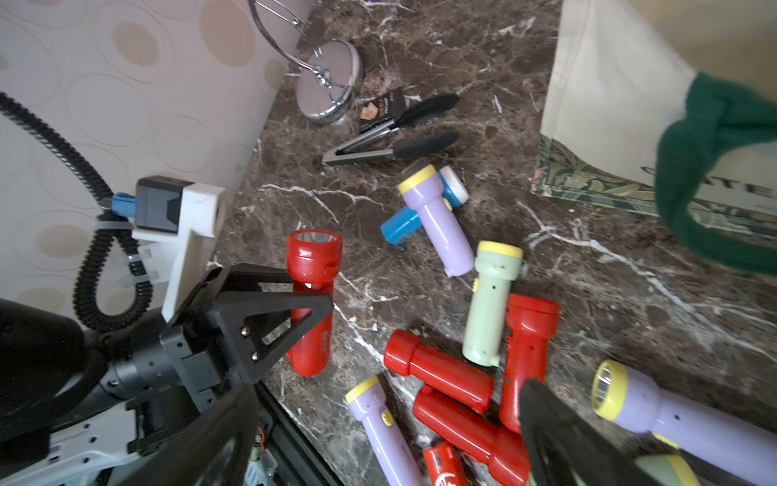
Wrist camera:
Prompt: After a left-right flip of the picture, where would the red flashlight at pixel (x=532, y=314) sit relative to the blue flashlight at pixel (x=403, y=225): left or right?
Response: left

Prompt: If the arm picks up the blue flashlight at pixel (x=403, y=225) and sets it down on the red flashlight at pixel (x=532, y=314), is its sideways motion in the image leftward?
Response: no

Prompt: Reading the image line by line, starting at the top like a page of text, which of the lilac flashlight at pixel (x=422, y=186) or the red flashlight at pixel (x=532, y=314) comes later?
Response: the red flashlight

